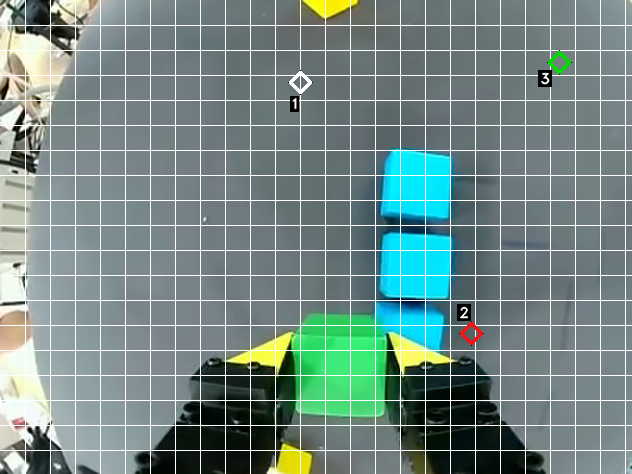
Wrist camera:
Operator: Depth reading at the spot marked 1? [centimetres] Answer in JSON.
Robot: {"value_cm": 17.1}
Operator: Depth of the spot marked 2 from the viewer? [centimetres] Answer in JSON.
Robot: {"value_cm": 15.5}
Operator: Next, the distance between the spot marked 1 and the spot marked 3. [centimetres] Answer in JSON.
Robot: {"value_cm": 20.2}
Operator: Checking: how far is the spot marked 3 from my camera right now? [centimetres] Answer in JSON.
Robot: {"value_cm": 14.9}
